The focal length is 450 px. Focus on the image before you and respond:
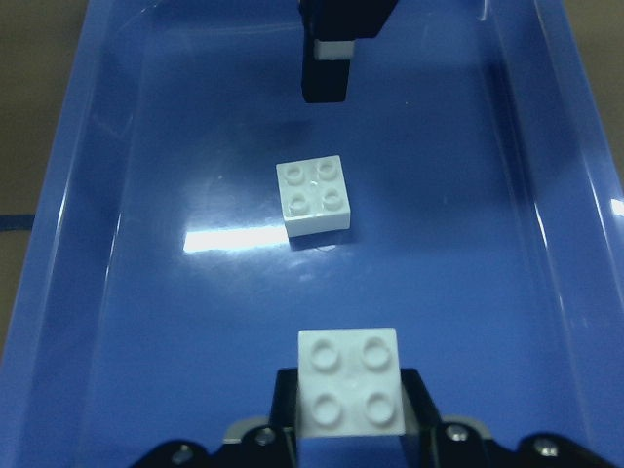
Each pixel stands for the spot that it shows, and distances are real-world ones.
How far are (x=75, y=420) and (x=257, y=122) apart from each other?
0.564 ft

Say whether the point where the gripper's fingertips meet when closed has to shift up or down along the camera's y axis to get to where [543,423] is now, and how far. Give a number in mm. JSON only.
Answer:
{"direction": "down", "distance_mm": 23}

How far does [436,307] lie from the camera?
0.698 ft

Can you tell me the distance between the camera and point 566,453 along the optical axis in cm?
10.1

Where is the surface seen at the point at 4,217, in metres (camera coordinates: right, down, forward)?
(-0.165, -0.009, 0.241)

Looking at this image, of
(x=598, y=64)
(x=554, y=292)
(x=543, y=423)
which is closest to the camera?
(x=543, y=423)

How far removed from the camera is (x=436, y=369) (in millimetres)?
202

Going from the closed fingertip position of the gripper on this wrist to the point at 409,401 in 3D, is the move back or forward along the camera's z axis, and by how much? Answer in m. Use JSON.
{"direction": "back", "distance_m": 0.025}

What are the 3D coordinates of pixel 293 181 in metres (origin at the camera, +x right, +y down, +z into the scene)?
(-0.010, -0.025, 0.218)

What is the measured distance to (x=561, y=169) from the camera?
0.717 ft

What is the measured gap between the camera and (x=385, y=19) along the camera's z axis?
175 millimetres

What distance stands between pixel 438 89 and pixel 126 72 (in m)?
0.179

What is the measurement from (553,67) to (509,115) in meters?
0.032

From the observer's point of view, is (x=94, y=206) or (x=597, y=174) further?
(x=94, y=206)

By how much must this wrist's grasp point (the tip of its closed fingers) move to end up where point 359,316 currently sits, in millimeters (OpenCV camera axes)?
(9, -19, 52)

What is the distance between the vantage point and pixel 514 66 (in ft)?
0.845

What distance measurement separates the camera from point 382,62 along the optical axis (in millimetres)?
269

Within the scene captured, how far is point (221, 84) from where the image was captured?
0.268 m

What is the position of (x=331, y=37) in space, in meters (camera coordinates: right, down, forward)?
(0.007, -0.080, 0.186)

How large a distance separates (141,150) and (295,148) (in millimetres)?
86

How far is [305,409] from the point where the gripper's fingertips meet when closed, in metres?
0.027

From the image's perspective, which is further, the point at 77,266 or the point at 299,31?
the point at 299,31

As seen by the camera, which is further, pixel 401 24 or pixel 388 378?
pixel 401 24

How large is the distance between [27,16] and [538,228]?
0.341m

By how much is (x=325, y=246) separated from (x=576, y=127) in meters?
0.131

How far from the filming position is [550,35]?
23.4 centimetres

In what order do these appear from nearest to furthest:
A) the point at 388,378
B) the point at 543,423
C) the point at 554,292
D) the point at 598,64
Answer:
the point at 388,378
the point at 543,423
the point at 554,292
the point at 598,64
